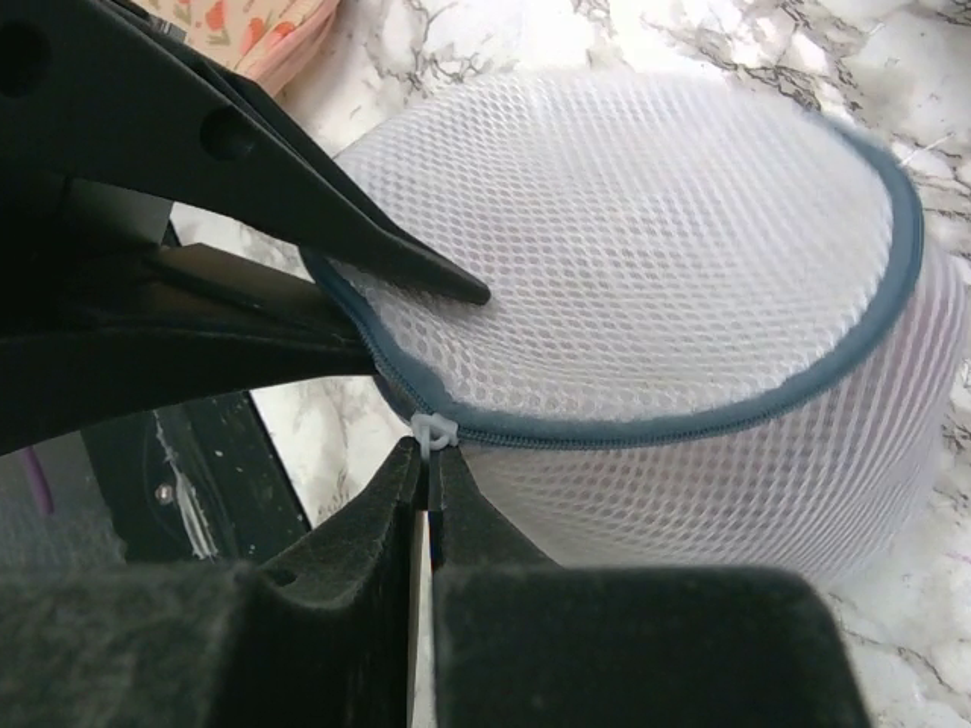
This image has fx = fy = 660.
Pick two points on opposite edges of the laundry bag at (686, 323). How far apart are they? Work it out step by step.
Physical size ~ 14.8 cm
Edges: (337, 301), (962, 342)
Apparent size = sqrt((962 - 337)**2 + (342 - 301)**2) = 626 px
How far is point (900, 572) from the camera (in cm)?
23.2
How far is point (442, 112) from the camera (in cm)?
17.2
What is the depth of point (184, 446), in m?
0.391
